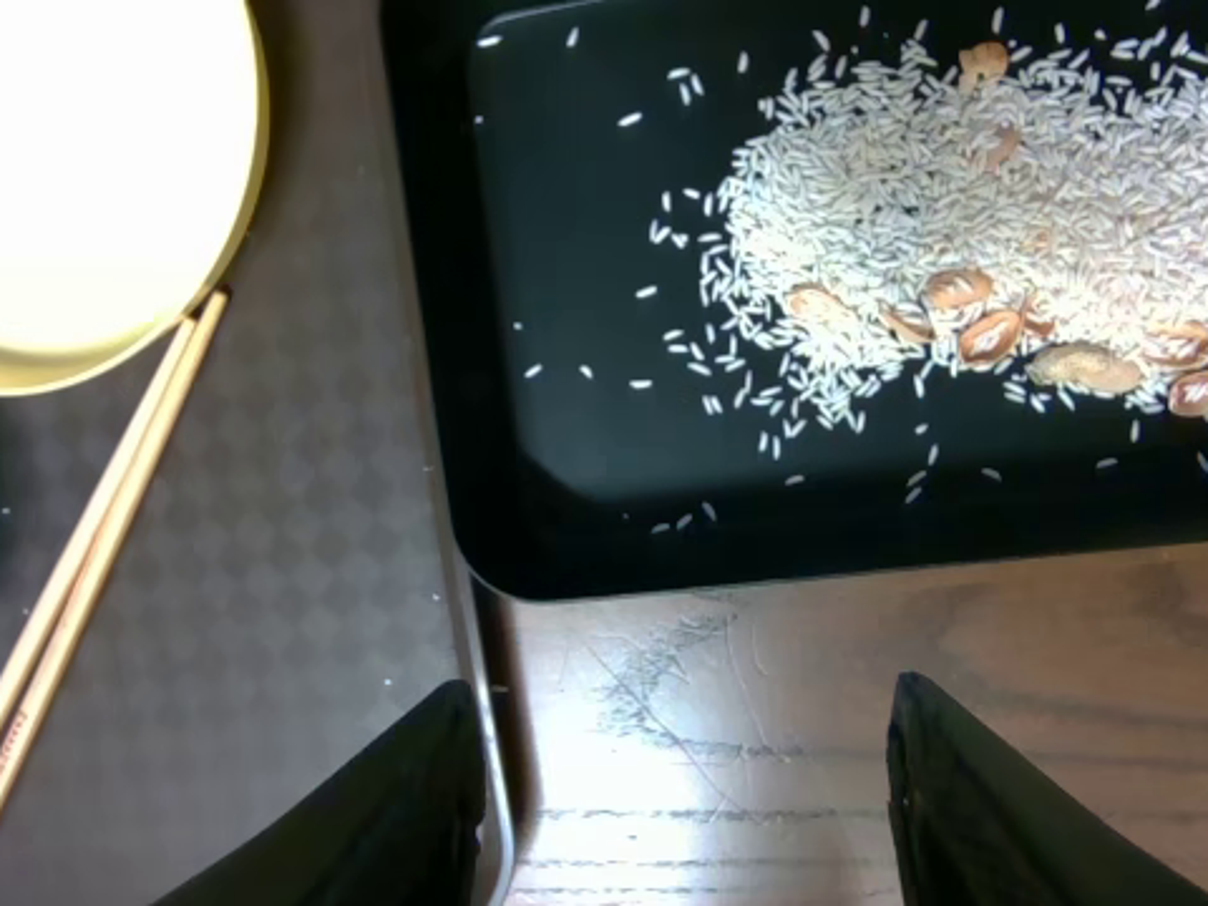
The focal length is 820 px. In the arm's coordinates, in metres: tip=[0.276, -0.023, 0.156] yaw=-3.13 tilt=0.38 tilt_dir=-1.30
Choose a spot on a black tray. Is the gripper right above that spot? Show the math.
Black tray: at (585, 461)
Where the gripper would land: (725, 530)
Offset right in the image ≈ -0.045 m
Offset up in the image ≈ 0.022 m
Image right, in the arm's axes = (cos(yaw), sin(yaw)) = (cos(-3.13), sin(-3.13)) = (-1.000, -0.012)
Image up, in the arm's axes = (-sin(yaw), cos(yaw)) = (0.012, -1.000)
Move = offset right × image right + offset up × image up = -0.045 × (-1.000, -0.012) + 0.022 × (0.012, -1.000) = (0.045, -0.021) m
Goal = tip + move = (0.276, -0.023) + (0.045, -0.021) = (0.321, -0.044) m
Distance to move = √(0.045² + (-0.021)²) = 0.050 m
Lined up (within 0.02 m)? 0.050 ≥ 0.02, so no
